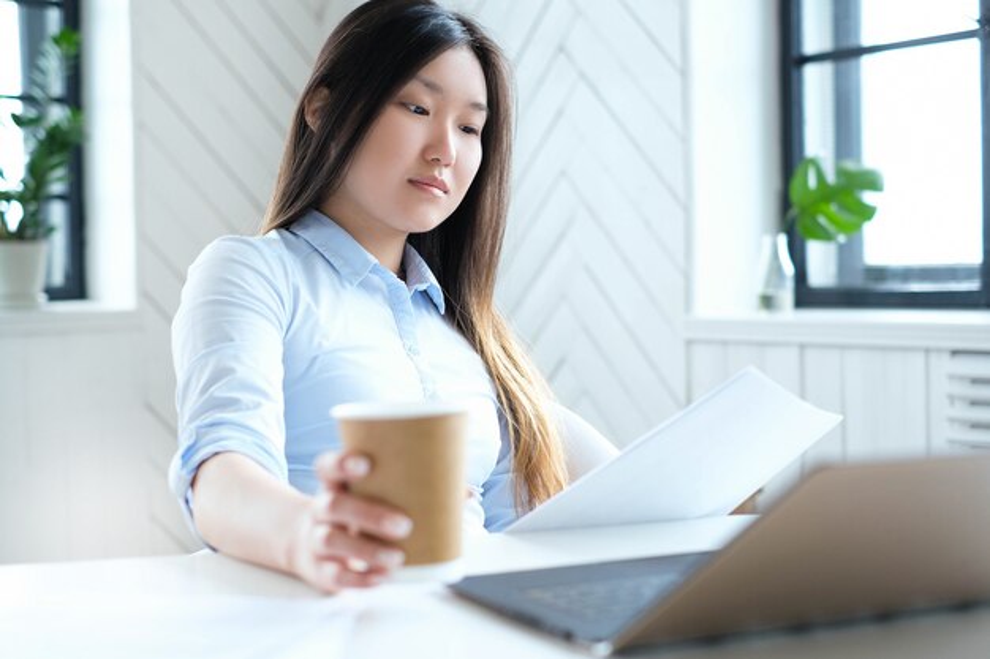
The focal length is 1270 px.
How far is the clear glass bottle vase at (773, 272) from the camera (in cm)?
258.2
